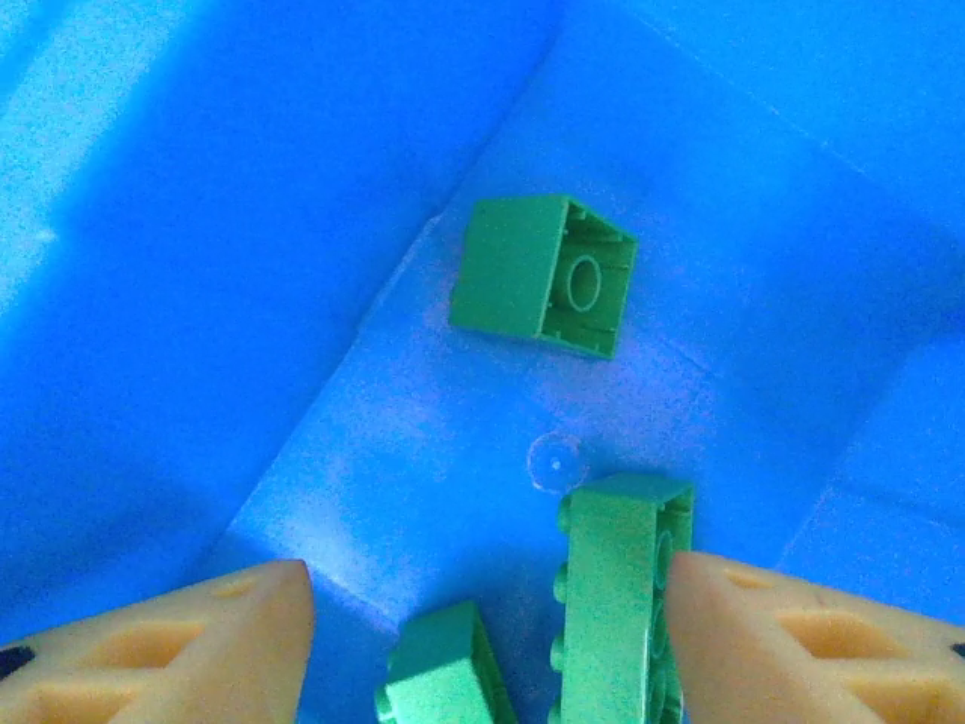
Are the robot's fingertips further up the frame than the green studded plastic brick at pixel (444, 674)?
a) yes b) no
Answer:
a)
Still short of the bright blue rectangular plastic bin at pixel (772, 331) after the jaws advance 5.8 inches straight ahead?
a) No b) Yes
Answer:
a)
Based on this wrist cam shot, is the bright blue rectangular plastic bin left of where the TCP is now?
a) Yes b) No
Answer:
b)
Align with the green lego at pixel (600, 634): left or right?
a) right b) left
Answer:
a)
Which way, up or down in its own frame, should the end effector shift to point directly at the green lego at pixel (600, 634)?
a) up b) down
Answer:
b)
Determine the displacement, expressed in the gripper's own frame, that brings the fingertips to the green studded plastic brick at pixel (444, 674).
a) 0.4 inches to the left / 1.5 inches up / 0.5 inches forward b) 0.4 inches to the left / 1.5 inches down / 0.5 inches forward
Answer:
b)
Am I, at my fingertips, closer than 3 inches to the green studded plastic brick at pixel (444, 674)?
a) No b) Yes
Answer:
b)
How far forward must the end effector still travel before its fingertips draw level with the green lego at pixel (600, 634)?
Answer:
0.6 inches
